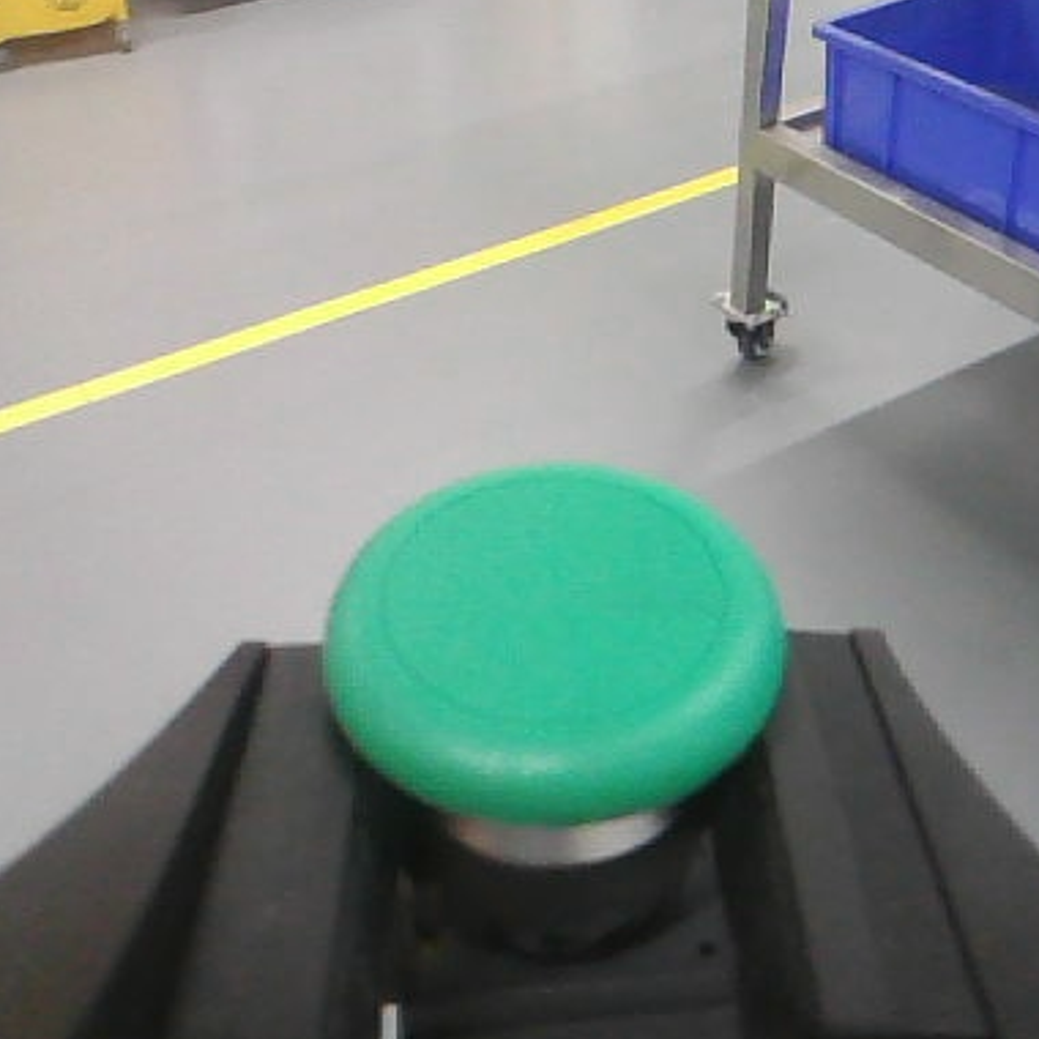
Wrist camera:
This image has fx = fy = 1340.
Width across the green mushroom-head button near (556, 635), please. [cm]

Roughly 3.5 centimeters.

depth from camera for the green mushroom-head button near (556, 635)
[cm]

Roughly 10.3 centimeters.

